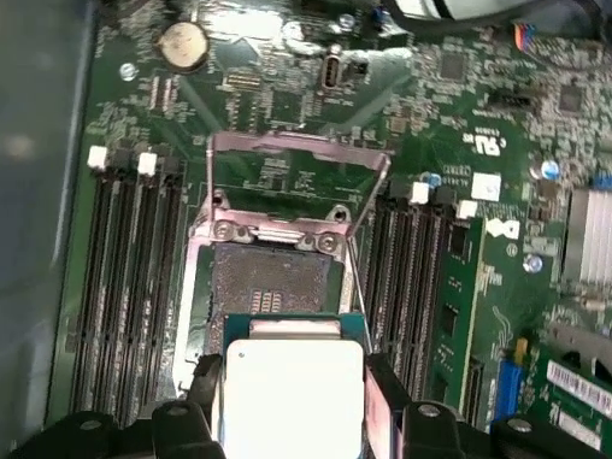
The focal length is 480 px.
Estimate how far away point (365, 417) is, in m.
0.147
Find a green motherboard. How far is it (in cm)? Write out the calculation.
Pixel: (490, 130)
Edge pixels: (76, 197), (564, 254)
Apparent size = sqrt((564 - 76)**2 + (254 - 197)**2) = 491 px
Real size ~ 22.6 cm
Depth = focal length * real size / apparent size = 480 * 22.6 / 491 = 22.1 cm
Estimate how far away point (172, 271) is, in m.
0.213
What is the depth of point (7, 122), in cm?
14.8
